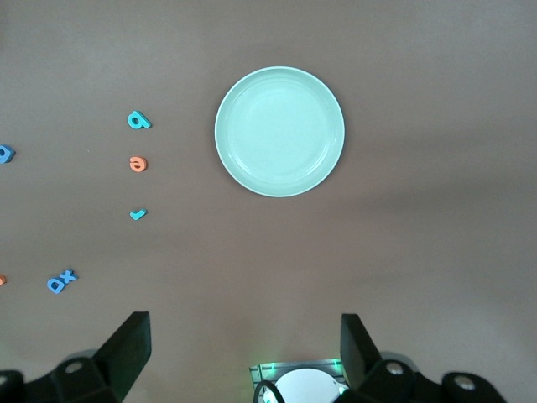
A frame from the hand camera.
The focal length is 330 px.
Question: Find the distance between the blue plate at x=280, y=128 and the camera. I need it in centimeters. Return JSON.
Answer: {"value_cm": 51.5}

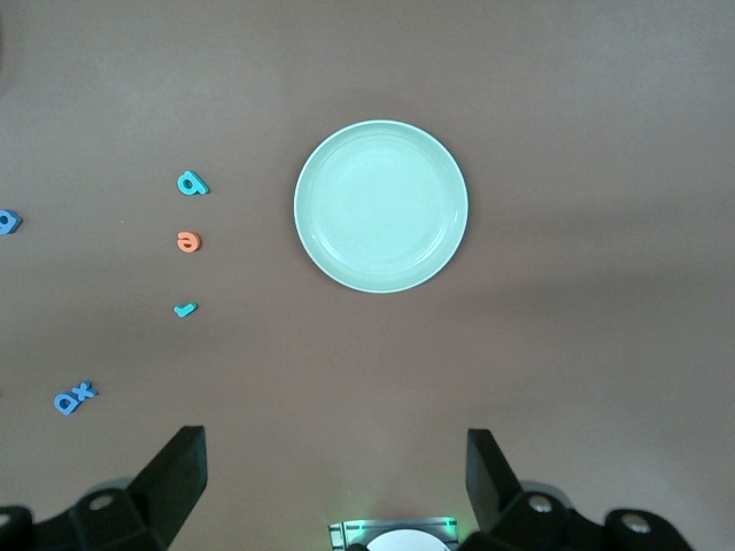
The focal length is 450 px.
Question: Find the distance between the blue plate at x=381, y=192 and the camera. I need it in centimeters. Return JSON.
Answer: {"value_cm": 52.4}

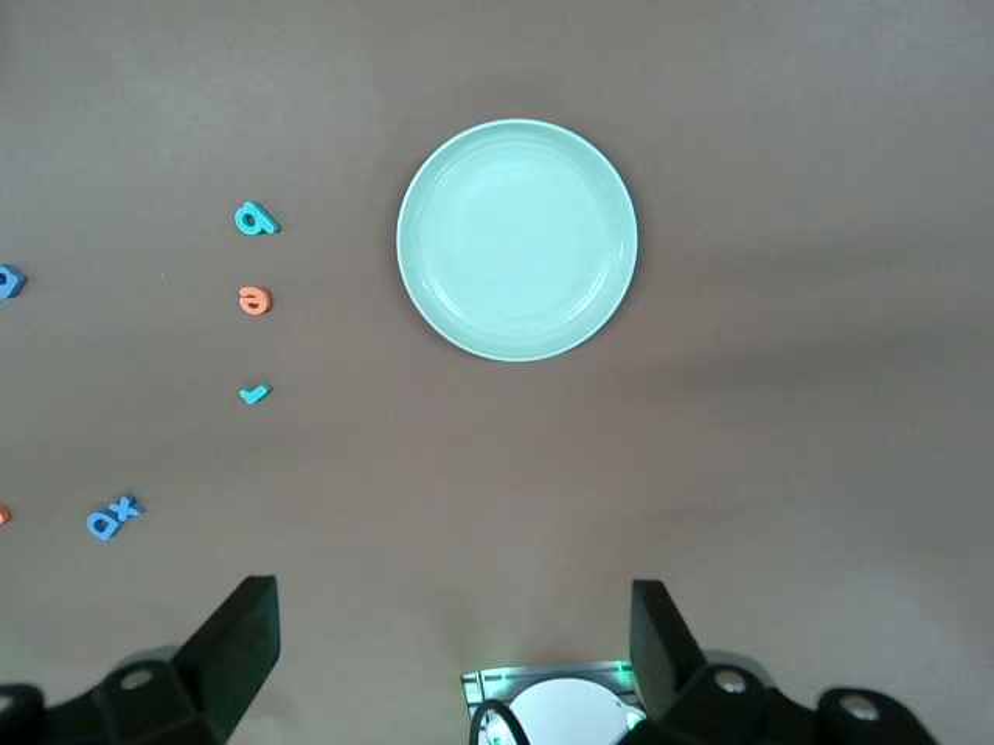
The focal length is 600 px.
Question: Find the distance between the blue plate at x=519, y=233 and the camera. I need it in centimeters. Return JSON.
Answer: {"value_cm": 51.3}

